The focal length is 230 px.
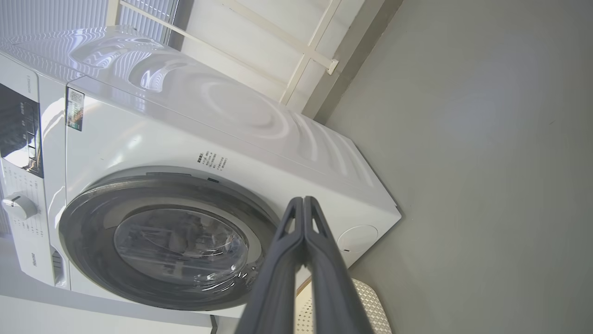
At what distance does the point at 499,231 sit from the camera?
365 mm

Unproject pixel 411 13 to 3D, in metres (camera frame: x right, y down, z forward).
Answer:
(0.414, -0.550, 0.796)

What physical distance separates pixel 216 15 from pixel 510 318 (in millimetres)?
1225

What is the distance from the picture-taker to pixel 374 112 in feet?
2.63

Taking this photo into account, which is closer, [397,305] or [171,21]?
[397,305]

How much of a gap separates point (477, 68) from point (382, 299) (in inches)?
22.48

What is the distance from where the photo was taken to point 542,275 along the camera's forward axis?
11.70 inches

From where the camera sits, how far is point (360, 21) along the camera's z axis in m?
0.95

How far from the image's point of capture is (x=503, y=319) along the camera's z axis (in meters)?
0.32

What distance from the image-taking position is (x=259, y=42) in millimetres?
985

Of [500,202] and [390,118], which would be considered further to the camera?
[390,118]

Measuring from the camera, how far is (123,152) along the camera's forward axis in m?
0.34

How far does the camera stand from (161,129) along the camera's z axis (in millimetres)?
335

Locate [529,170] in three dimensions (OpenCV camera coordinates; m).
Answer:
(0.379, 0.007, 0.354)

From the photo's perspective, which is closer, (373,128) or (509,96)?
(509,96)

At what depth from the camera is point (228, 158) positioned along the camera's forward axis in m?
0.37

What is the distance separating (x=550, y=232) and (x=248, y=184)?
0.46 meters

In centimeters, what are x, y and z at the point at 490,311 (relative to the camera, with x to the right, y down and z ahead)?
(30.3, 22.5, 33.7)

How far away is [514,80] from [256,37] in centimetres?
89.9

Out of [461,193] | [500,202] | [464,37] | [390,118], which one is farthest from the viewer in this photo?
[390,118]

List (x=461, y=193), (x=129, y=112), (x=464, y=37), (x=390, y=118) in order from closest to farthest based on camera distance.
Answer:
(x=129, y=112) → (x=461, y=193) → (x=464, y=37) → (x=390, y=118)

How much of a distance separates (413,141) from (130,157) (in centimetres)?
62.7

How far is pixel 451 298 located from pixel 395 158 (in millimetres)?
354
